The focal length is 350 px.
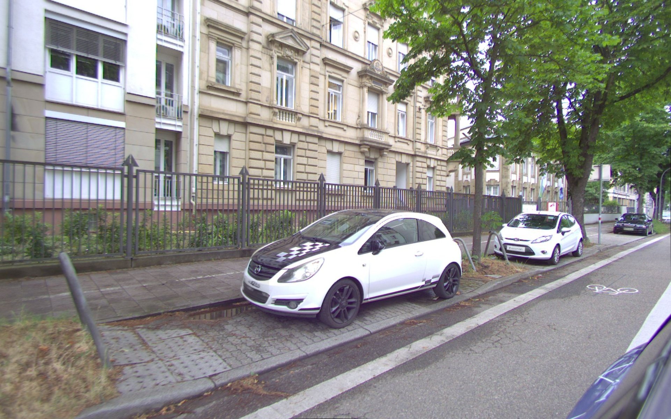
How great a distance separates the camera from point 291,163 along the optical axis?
55.5 feet

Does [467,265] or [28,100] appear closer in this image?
[467,265]

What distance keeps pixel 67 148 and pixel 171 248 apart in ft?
17.4

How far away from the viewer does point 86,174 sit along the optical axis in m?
11.5

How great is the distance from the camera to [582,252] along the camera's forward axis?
11.4 meters

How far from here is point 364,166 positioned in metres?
20.2

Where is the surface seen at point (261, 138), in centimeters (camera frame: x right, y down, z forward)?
(-312, -288, 1547)

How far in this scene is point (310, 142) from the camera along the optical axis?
56.9 feet

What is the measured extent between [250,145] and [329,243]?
11363 millimetres

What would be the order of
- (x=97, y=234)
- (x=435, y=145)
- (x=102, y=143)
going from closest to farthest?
(x=97, y=234) → (x=102, y=143) → (x=435, y=145)

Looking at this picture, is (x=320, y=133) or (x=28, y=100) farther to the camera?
(x=320, y=133)

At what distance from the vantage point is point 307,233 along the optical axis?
578cm

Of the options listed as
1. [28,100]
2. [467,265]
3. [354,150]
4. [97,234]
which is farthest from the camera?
[354,150]

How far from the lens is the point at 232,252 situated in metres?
8.40

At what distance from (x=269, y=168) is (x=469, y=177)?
88.7 ft

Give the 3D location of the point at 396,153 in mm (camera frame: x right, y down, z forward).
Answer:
(4218, -3181, 22187)

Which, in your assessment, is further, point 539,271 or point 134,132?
point 134,132

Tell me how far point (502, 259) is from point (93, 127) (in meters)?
13.2

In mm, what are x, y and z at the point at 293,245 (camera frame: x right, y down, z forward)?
(-517, 530, 4781)

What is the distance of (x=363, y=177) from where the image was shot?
23.7m

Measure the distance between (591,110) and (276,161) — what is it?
44.4ft

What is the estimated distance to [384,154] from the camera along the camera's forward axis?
2135cm

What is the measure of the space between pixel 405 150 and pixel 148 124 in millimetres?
15179
